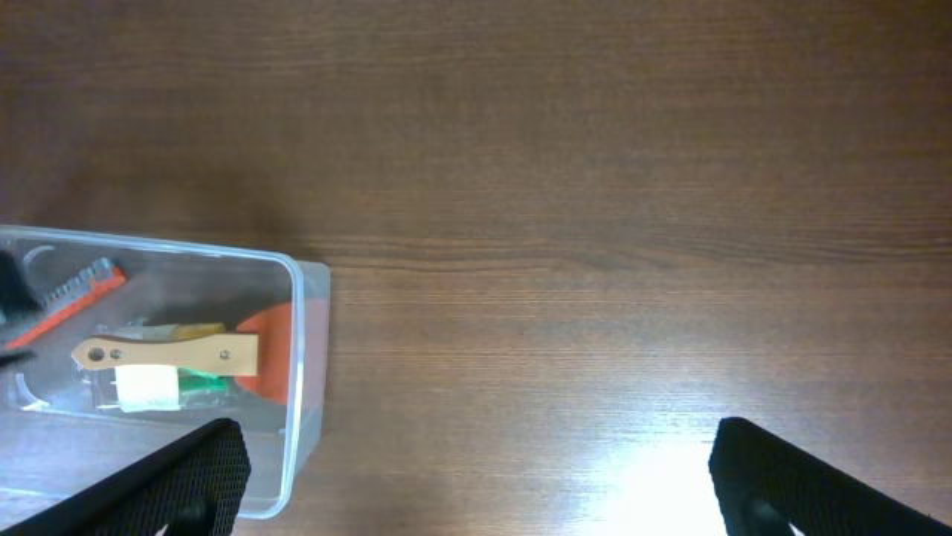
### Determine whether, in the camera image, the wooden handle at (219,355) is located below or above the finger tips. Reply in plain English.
In the camera image, the wooden handle at (219,355) is above the finger tips.

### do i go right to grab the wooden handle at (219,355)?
no

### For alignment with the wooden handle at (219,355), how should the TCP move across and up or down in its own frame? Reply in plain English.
The sideways and vertical offset from the gripper's axis to the wooden handle at (219,355) is 205 mm to the left and 154 mm down.

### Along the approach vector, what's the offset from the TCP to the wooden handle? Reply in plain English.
Depth-wise, along the approach, the wooden handle lies in front of the fingers by 249 mm.

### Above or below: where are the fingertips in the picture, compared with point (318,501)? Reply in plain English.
In the picture, the fingertips are above point (318,501).

